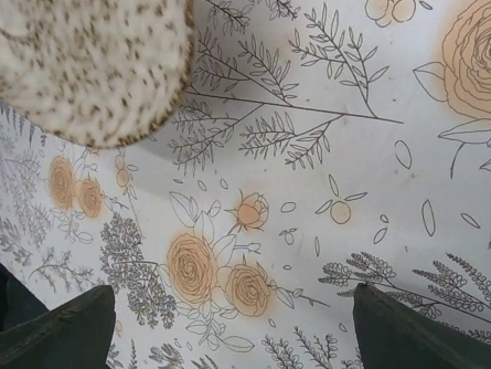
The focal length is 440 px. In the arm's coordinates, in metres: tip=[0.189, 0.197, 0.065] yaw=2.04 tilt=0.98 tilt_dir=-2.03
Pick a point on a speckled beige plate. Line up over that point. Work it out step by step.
Speckled beige plate: pixel (86, 51)
Going straight down, the gripper lands at: (315, 270)
Offset right in the picture ≈ -0.069 m
Offset up in the picture ≈ 0.090 m
Picture right, in the arm's axes = (cos(yaw), sin(yaw)) = (cos(2.04), sin(2.04)) = (-0.452, 0.892)
Picture up, in the arm's axes = (-sin(yaw), cos(yaw)) = (-0.892, -0.452)
Move = offset right × picture right + offset up × picture up = -0.069 × (-0.452, 0.892) + 0.090 × (-0.892, -0.452) = (-0.049, -0.102) m
New position = tip + move = (0.189, 0.197) + (-0.049, -0.102) = (0.140, 0.095) m
Length of the move = √((-0.049)² + (-0.102)²) = 0.113 m
Lined up before the move (within 0.02 m)? 0.113 ≥ 0.02, so no
